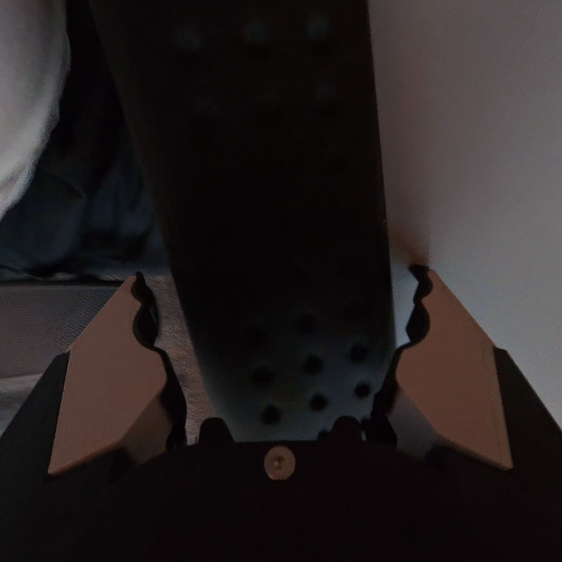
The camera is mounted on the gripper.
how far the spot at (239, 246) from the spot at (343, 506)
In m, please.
0.091 metres.
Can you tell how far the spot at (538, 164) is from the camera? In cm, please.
13.0 centimetres.
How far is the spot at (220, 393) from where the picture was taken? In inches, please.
5.1 inches.
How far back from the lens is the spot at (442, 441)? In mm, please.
57 millimetres.
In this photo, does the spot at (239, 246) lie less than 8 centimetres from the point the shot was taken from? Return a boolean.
False
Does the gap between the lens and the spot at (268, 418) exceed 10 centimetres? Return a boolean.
True
